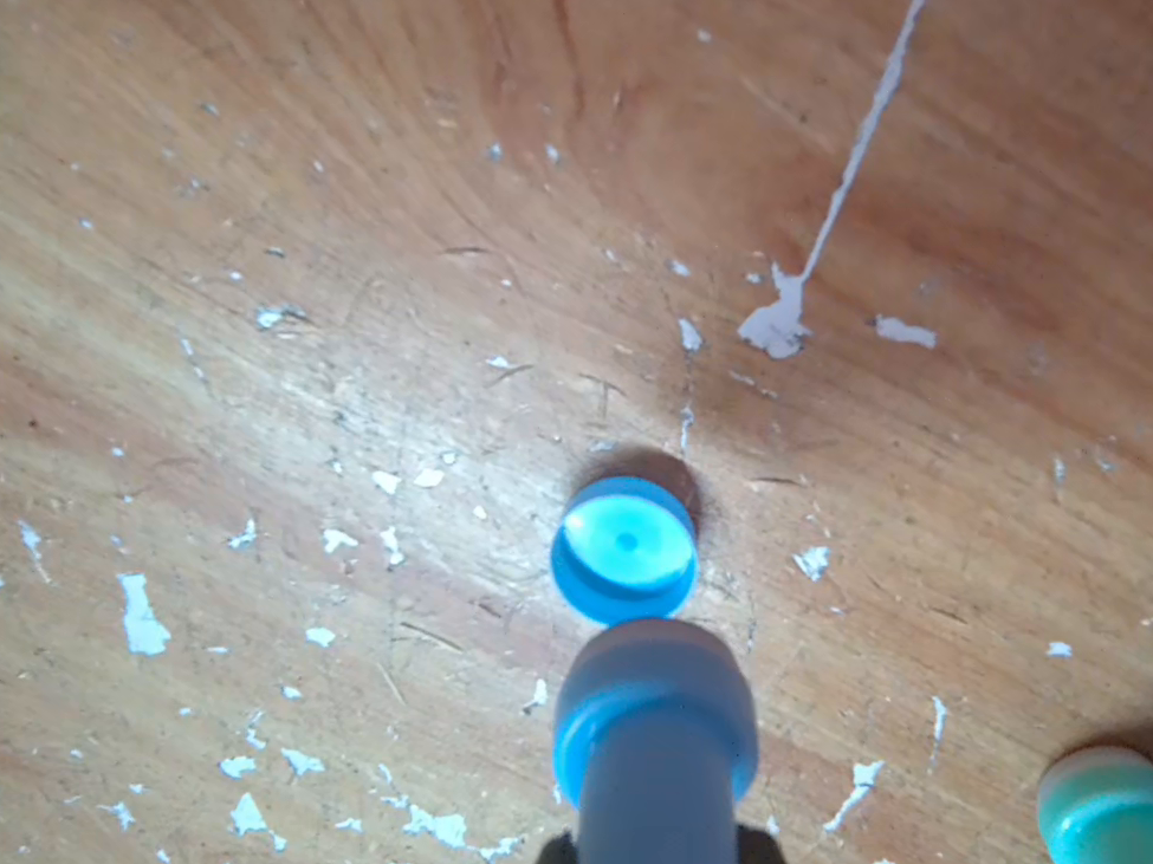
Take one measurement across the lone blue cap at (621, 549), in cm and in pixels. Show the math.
True span ~ 2.6 cm
Edges: (550, 561), (696, 538)
Apparent span = sqrt((696 - 550)**2 + (561 - 538)**2) = 148 px
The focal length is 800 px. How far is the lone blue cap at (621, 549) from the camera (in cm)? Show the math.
Distance from the camera = focal length * true span / apparent span = 800 * 2.6 / 148 = 14.1 cm
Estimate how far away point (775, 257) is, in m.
0.12
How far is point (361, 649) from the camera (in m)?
0.16
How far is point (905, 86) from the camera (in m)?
0.11
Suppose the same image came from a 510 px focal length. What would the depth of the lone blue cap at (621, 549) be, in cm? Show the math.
Distance from the camera = focal length * true span / apparent span = 510 * 2.6 / 148 = 9.0 cm
